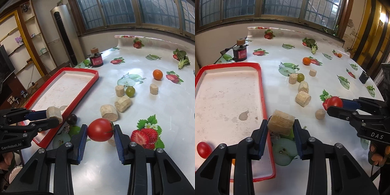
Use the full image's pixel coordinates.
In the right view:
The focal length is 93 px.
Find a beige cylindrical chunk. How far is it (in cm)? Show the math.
Pixel: (282, 124)
Edge pixels: (270, 119), (292, 127)
Apparent size = √((292 − 270)² + (127 − 119)²) = 23 px
True size ≈ 2.9 cm
Depth = focal length × true size / apparent size = 93 × 2.9 / 23 = 11.7 cm
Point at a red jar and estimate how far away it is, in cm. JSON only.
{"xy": [240, 53], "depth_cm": 30.4}
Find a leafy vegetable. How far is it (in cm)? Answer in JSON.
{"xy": [311, 43], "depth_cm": 53.1}
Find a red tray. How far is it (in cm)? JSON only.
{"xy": [261, 84], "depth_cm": 22.3}
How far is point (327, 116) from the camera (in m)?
0.221
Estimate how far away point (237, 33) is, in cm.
105.8
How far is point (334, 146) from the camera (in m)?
0.066
